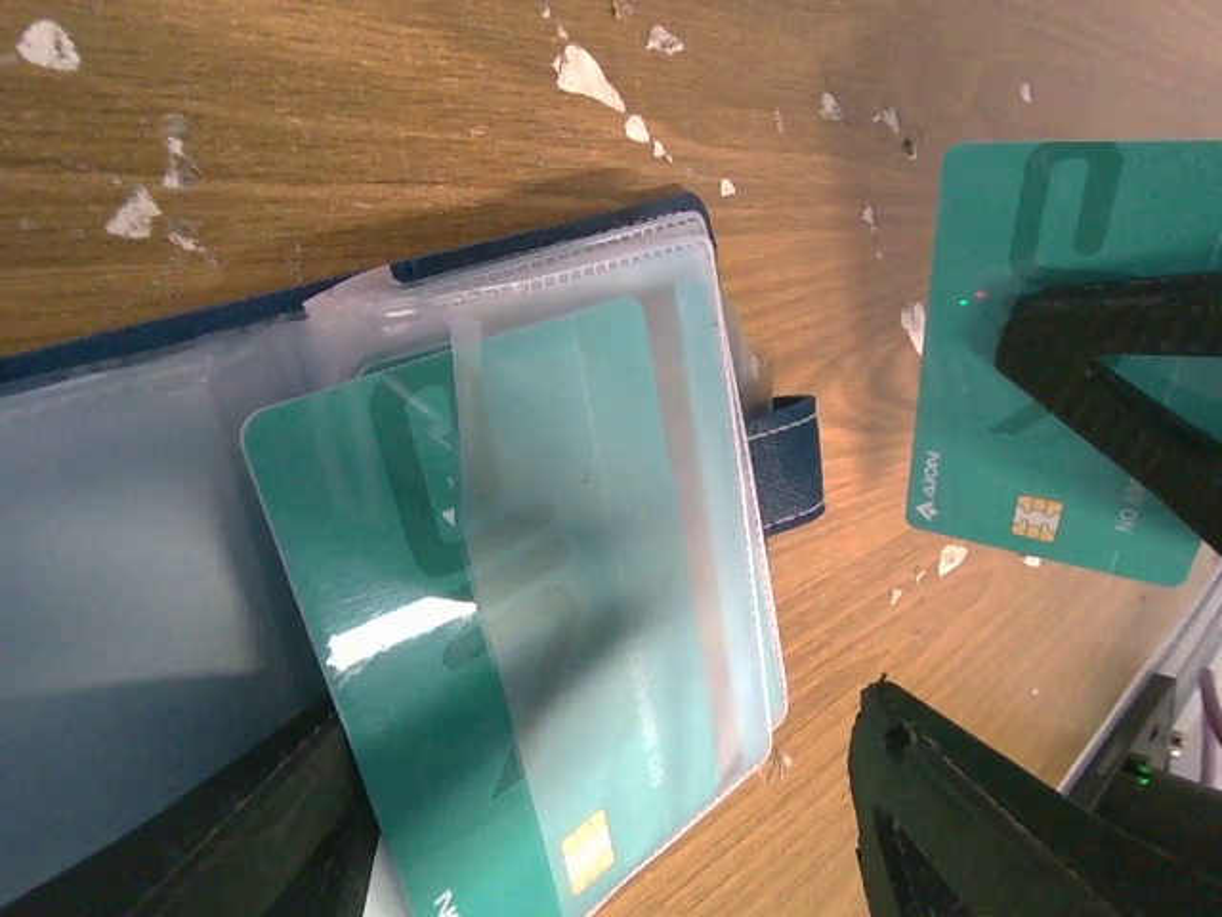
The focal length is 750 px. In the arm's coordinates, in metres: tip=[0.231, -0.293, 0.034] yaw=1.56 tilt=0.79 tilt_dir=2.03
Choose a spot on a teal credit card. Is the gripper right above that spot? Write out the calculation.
Teal credit card: pixel (520, 669)
Going straight down, the gripper lands at: (567, 711)
Gap right in the image ≈ -0.008 m
Gap up in the image ≈ 0.009 m
Image right, in the arm's axes = (cos(yaw), sin(yaw)) = (cos(1.56), sin(1.56)) = (0.011, 1.000)
Image up, in the arm's axes = (-sin(yaw), cos(yaw)) = (-1.000, 0.011)
Move = gap right · image right + gap up · image up = -0.008 · (0.011, 1.000) + 0.009 · (-1.000, 0.011) = (-0.009, -0.008) m
New position = tip + move = (0.231, -0.293) + (-0.009, -0.008) = (0.222, -0.301) m
Distance to move = √((-0.009)² + (-0.008)²) = 0.012 m
Lined up (within 0.02 m)? 0.012 < 0.02, so yes
